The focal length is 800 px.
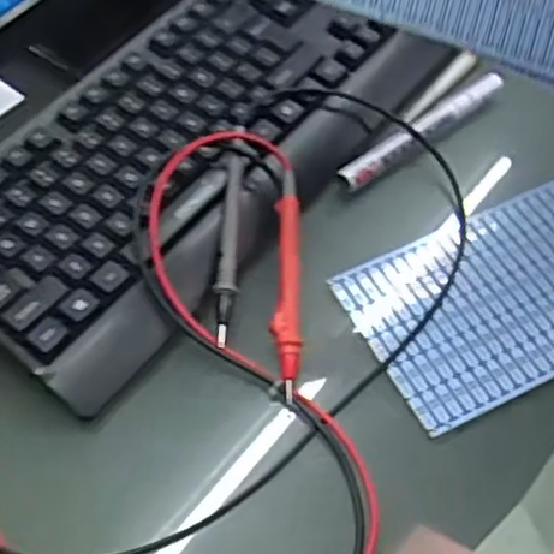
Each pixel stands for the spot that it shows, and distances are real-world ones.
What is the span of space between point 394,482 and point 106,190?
0.237 m

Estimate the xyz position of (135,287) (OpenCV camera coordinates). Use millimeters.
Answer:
(-81, 6, 454)

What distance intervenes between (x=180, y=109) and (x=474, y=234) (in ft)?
0.655

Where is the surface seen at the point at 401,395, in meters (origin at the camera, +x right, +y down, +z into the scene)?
(0.069, 0.066, 0.440)

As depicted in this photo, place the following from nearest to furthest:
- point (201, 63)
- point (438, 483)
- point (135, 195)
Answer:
point (438, 483), point (135, 195), point (201, 63)

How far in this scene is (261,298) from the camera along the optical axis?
489 mm

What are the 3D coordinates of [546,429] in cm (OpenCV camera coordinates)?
(14.7, 8.4, 43.6)

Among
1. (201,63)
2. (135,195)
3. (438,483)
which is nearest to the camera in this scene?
(438,483)

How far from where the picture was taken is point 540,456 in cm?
42.9

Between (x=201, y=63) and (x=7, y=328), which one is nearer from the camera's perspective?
(x=7, y=328)

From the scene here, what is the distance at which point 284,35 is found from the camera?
54.9cm

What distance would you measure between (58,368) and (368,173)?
0.230 meters

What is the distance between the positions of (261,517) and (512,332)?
7.15 inches

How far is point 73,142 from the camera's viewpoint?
49.8 cm

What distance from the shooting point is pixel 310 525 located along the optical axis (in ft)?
1.286

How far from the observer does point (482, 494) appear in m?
0.416

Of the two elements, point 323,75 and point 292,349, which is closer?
point 292,349

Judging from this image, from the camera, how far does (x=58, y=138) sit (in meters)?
0.497

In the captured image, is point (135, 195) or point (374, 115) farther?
point (374, 115)

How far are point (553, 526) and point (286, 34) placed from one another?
351 millimetres

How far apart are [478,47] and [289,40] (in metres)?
0.194

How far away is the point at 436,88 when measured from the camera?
1.881 feet

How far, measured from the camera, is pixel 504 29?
0.385 metres
